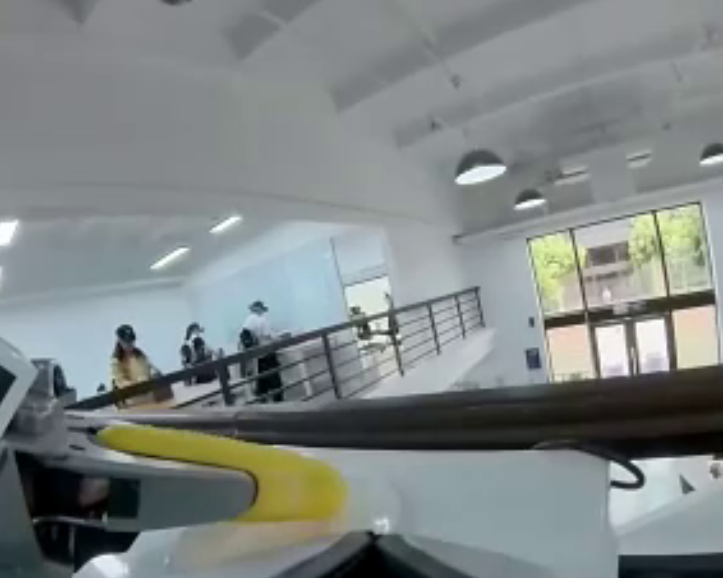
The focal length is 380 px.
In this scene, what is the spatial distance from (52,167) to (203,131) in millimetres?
1270

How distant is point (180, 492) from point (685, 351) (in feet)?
26.344

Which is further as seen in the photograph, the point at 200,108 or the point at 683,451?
the point at 200,108

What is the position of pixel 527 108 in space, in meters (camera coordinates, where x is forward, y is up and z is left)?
(4.999, 2.581, -2.291)

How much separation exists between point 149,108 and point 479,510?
3.310 m

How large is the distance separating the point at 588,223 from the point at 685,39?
347.3cm

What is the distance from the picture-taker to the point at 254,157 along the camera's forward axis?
341.8 cm

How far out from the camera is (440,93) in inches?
181.43

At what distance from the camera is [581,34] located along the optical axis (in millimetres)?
3539

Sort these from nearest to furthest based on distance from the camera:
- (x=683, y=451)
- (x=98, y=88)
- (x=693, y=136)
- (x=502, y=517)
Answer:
1. (x=502, y=517)
2. (x=683, y=451)
3. (x=98, y=88)
4. (x=693, y=136)

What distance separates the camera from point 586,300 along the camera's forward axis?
6.580 meters

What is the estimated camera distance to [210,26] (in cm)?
292.8

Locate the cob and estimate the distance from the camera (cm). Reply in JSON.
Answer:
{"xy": [297, 487], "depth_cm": 21.1}

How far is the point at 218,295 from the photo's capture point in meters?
5.934

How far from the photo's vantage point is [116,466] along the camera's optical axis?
14.2 centimetres

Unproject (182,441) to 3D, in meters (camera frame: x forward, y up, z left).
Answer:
(0.188, -0.080, 0.097)

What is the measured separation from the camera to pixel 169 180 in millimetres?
2688

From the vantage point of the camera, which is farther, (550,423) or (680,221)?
(680,221)
